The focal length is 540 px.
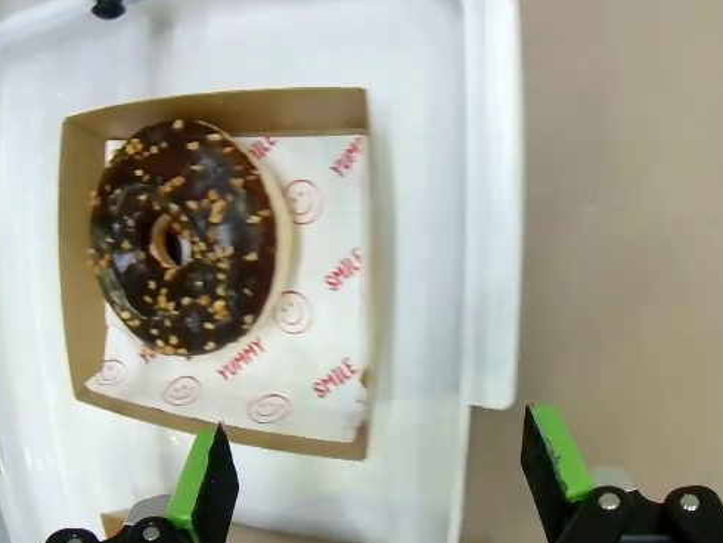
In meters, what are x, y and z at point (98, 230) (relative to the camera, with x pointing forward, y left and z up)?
(0.202, 0.109, 0.017)

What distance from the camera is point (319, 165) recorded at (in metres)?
0.207

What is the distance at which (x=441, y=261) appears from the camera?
0.196 meters

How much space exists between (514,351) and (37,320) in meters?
0.252

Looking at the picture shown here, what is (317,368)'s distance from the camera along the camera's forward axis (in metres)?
0.217

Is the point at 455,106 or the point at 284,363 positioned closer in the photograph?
the point at 455,106

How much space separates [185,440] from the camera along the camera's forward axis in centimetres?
24.2

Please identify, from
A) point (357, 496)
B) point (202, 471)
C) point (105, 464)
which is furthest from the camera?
point (105, 464)

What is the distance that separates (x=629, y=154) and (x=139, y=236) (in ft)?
0.631

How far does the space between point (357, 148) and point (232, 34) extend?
0.077m

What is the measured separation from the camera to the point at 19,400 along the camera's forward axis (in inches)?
10.91

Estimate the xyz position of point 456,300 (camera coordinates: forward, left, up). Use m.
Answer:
(0.192, -0.035, -0.010)

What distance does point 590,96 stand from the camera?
0.181 m

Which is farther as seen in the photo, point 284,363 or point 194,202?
point 284,363

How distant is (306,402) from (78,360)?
10.9cm

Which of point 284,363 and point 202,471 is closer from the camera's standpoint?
point 202,471

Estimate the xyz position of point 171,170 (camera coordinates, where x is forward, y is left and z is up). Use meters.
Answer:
(0.183, 0.069, 0.037)

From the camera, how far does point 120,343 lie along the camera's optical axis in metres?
0.238

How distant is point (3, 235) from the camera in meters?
0.267

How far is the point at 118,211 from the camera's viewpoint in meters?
0.196

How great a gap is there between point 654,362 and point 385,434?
11.2cm

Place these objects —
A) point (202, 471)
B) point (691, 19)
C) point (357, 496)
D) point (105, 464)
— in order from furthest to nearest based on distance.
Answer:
point (105, 464)
point (357, 496)
point (691, 19)
point (202, 471)

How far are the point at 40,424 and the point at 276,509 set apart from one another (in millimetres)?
161
